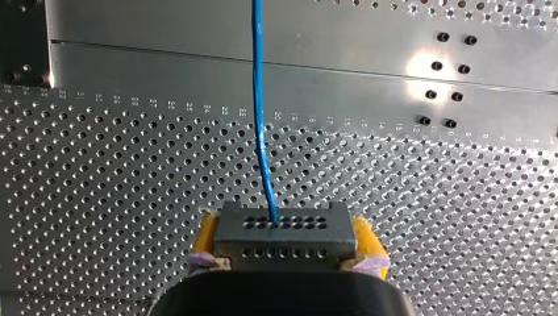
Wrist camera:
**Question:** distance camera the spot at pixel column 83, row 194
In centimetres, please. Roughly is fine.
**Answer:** roughly 48 cm

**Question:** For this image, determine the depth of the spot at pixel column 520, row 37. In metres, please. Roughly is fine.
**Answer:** roughly 0.43 m

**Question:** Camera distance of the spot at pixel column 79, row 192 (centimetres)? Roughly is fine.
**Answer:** roughly 48 cm

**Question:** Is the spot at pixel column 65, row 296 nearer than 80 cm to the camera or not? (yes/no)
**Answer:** yes

